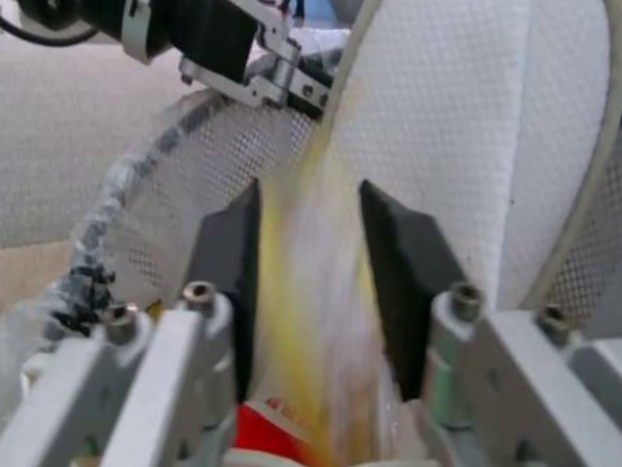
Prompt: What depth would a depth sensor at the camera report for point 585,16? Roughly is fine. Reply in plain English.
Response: About 6in from the camera.

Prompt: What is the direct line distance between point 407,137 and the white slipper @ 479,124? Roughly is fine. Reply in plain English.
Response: Straight line: 1in.

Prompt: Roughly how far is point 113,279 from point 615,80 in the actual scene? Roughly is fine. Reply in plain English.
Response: They're about 8in apart.

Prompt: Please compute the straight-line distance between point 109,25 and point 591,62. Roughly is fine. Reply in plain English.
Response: That's roughly 8in.

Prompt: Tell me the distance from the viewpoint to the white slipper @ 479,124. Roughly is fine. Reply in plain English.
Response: About 6in from the camera.

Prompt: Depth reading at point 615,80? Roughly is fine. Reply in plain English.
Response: 6in from the camera.

